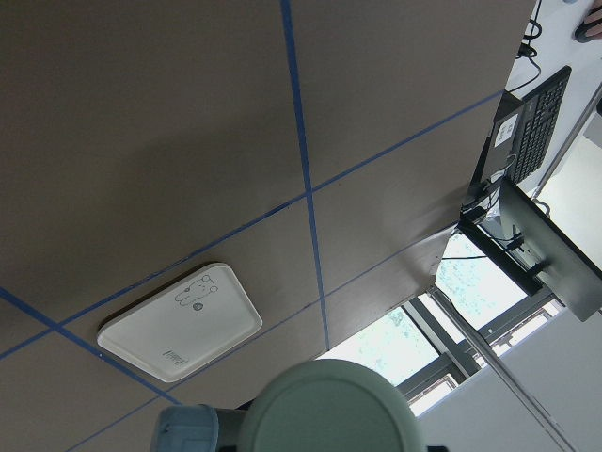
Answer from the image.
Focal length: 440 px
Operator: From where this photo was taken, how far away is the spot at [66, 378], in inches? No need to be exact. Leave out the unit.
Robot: 27
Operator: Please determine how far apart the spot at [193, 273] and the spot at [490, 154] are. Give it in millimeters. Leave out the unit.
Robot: 741
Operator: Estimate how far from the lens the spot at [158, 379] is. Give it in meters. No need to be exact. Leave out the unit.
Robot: 0.86
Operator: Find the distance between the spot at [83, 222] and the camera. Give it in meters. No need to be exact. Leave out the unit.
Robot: 0.48
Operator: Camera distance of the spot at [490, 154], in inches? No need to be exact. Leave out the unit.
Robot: 40
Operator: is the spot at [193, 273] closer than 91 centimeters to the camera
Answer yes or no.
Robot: Yes.
